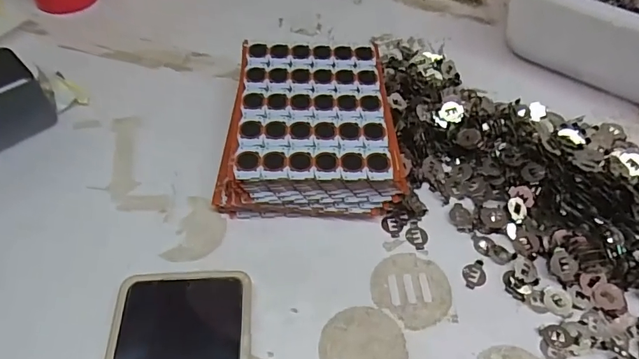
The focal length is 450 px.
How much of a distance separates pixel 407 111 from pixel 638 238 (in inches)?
7.72

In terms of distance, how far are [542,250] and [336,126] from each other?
0.17m

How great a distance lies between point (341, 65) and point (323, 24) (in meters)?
0.13

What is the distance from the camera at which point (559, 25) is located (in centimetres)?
42.7

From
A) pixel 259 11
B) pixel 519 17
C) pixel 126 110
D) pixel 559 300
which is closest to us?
pixel 559 300

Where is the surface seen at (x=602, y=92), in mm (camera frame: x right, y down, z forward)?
(278, -85, 439)

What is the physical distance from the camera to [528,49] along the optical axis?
18.17 inches

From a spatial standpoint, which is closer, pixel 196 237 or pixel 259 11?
pixel 196 237

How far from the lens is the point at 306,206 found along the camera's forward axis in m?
0.33

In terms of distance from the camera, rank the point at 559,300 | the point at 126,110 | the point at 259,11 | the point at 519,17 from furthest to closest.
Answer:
1. the point at 259,11
2. the point at 519,17
3. the point at 126,110
4. the point at 559,300

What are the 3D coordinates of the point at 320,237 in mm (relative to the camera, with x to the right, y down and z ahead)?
(0, 42, 326)

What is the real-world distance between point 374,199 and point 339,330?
0.10 meters

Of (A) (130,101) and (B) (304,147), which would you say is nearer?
(B) (304,147)

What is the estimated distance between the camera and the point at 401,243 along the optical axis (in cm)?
32.8

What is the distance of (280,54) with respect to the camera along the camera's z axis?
0.39m

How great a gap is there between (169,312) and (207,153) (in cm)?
13.6

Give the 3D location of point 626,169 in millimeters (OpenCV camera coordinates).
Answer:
(236, -8, 343)

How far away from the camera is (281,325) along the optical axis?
287mm

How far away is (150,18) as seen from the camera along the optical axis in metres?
0.48

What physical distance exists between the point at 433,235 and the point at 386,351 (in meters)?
0.09

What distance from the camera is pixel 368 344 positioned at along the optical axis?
28.3 cm

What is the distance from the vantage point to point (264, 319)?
28.8 centimetres

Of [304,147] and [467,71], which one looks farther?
[467,71]
